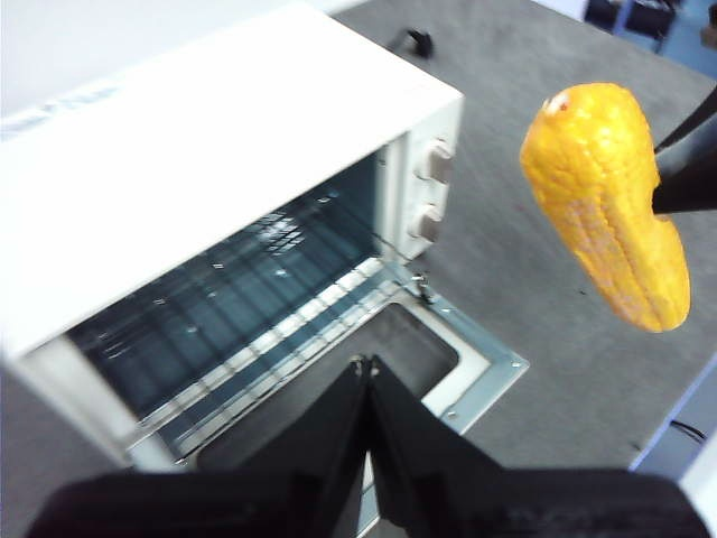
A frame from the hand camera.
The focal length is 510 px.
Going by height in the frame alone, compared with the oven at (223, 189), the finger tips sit lower.
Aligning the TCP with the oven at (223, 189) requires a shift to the left.
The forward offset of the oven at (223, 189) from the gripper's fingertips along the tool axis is 229mm.
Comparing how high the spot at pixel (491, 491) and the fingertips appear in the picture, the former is lower.
